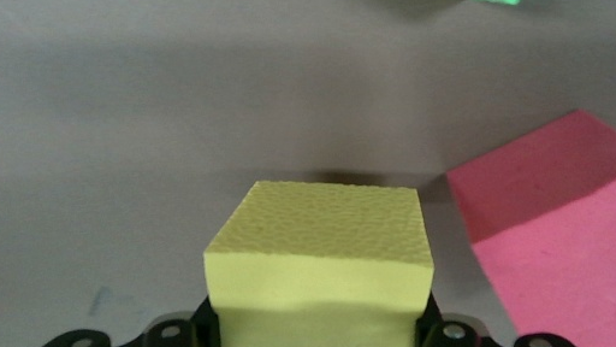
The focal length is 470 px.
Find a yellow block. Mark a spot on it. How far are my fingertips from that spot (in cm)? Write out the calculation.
Where the fingertips would meet: at (324, 305), depth ≈ 16.4 cm
Yellow block: at (319, 269), depth ≈ 12.4 cm
Forward = object depth - fingertip depth = 12.4 - 16.4 = -4.0 cm
Right of the fingertips ≈ 0.1 cm
Down from the fingertips ≈ -2.5 cm
Total distance = √(forward² + right² + down²) = √((-4.0)² + 0.1² + (-2.5)²) = 4.7 cm
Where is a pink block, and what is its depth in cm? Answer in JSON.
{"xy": [586, 251], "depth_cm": 14.1}
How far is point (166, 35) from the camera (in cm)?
18.8
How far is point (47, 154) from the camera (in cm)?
20.6
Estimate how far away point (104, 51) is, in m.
0.191
